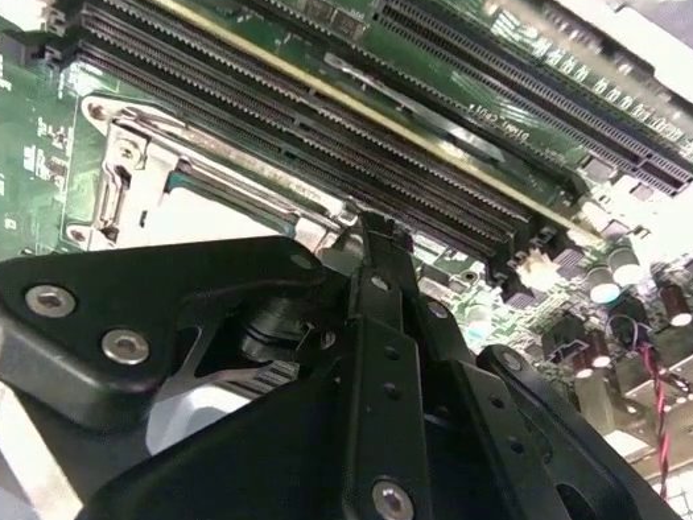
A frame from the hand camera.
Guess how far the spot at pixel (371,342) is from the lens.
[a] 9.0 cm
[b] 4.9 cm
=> a
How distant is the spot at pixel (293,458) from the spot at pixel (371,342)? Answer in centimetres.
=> 2.7 cm
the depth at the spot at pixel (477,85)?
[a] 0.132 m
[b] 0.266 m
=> a
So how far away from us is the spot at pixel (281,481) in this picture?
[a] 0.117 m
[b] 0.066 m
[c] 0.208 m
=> b
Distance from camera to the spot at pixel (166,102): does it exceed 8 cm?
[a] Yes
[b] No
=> a
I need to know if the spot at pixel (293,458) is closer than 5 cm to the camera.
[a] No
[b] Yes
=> a
